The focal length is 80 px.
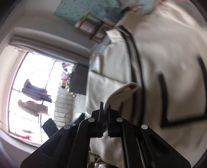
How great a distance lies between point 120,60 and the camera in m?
0.280

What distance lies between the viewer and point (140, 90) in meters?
0.182

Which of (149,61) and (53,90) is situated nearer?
(149,61)

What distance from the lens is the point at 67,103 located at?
219.4cm

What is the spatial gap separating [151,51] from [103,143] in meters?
0.319

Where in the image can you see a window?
(32, 84)

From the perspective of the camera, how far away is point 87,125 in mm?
65

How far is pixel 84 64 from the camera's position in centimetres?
156.6

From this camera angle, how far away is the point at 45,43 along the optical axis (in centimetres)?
114.6

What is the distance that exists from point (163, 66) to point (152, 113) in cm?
10.5

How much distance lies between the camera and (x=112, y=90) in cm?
26.8

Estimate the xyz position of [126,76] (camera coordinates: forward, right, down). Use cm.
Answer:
(23.5, 6.2, -2.5)

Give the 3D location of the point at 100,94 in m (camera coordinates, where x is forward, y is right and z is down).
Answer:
(0.321, -0.022, 0.037)

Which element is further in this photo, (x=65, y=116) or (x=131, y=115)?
(x=65, y=116)

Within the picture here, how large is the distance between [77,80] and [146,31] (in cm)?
142.3

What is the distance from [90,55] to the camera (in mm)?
1713

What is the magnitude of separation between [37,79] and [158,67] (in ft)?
8.950

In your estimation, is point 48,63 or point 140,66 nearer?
point 140,66
